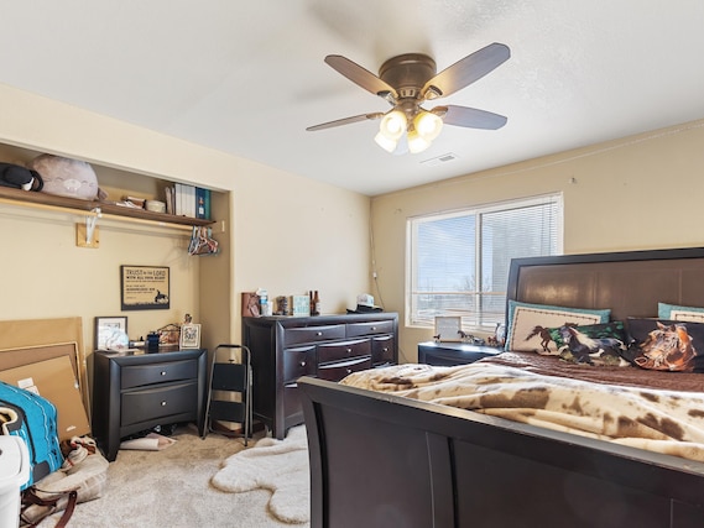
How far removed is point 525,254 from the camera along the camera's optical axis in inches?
143

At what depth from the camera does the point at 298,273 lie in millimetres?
3926

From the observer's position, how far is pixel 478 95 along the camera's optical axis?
235 cm

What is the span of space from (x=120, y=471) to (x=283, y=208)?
2.48 meters

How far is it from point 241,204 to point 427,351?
217 cm

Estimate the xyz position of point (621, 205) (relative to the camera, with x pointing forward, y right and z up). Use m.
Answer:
(3.07, 2.14, 0.46)

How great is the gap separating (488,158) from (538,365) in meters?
1.97

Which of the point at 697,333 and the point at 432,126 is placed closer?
the point at 432,126

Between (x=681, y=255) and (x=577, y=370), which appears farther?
(x=681, y=255)

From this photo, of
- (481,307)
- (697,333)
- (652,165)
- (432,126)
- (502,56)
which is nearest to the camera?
(502,56)

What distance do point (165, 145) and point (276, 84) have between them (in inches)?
49.2

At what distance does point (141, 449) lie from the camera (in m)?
2.82

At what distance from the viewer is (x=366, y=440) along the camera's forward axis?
50.0 inches

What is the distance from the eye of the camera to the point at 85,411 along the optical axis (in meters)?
2.84

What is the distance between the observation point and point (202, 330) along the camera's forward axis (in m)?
3.60

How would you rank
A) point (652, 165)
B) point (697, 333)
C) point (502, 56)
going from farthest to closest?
point (652, 165) → point (697, 333) → point (502, 56)

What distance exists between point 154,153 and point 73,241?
3.09ft

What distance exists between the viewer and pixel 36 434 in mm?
2211

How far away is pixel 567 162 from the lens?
3352mm

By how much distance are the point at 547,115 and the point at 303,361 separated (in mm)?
2633

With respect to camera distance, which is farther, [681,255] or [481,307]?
[481,307]

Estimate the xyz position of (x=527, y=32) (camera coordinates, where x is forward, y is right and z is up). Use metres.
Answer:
(1.77, 0.81, 1.07)

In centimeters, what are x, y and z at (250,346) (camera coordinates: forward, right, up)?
(336, -90, -73)
